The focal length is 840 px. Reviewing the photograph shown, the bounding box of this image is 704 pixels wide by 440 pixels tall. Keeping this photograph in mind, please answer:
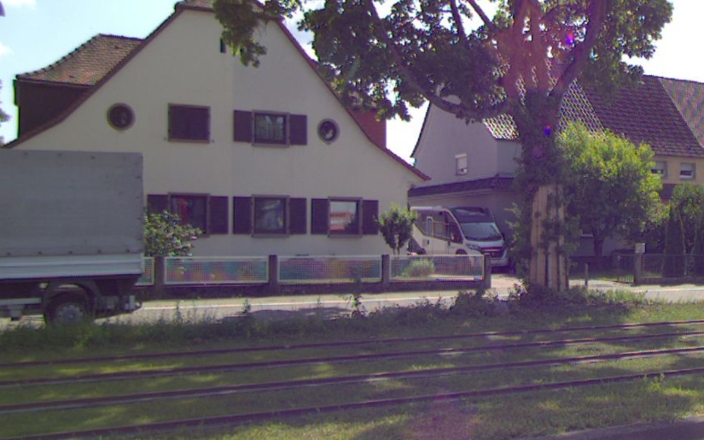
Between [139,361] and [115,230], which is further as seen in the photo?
[115,230]

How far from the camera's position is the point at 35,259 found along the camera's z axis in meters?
14.0

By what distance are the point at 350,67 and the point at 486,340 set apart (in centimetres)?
810

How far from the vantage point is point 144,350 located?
37.8 ft

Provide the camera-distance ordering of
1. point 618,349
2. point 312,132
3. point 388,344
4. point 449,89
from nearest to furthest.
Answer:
1. point 618,349
2. point 388,344
3. point 449,89
4. point 312,132

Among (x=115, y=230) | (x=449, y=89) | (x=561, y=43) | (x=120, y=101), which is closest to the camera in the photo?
(x=115, y=230)

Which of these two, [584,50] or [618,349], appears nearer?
[618,349]

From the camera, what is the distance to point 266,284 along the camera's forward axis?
76.4 ft

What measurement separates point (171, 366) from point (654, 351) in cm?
586

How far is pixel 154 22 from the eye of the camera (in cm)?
2824

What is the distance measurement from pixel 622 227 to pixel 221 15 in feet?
79.9

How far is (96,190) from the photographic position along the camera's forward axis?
14377 millimetres

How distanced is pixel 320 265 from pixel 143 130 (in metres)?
6.80

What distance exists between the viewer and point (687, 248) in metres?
29.3

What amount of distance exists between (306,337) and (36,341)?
3511 millimetres

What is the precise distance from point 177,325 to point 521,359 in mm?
5423

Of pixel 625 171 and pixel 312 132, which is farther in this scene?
pixel 625 171

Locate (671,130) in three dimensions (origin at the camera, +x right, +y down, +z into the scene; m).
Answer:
(16.74, -4.55, 42.01)

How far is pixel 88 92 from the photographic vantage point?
91.0ft

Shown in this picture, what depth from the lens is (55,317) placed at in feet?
43.7

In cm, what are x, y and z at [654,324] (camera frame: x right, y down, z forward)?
(501, 167, 1333)

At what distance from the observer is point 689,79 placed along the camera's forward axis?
151 ft

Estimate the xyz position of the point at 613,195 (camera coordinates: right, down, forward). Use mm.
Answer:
(11022, -1008, 34140)
